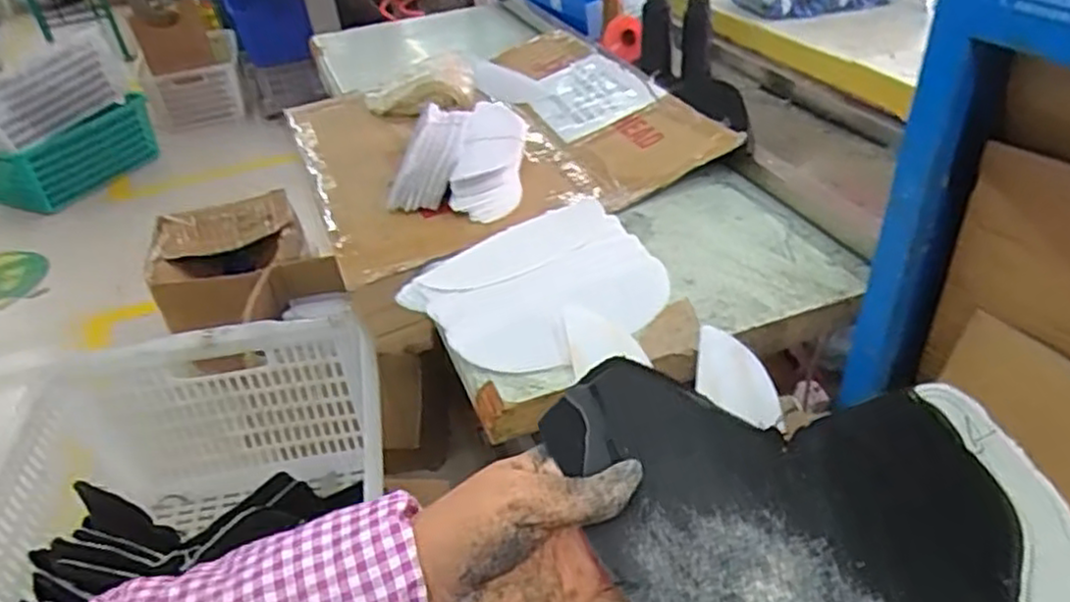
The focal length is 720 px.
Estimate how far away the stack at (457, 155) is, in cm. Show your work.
Opposite edges: (389, 191), (522, 191)
Real size ≈ 16.4 cm
Size in the image = 522 - 389 = 133 px
Distance = focal length * real size / size in the image = 720 * 16.4 / 133 = 88.8 cm
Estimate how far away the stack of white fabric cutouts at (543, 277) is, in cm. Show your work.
Opposite edges: (396, 300), (670, 285)
Real size ≈ 25.8 cm
Size in the image = sqrt((670 - 396)^2 + (300 - 285)^2) = 274 px
Distance = focal length * real size / size in the image = 720 * 25.8 / 274 = 67.8 cm
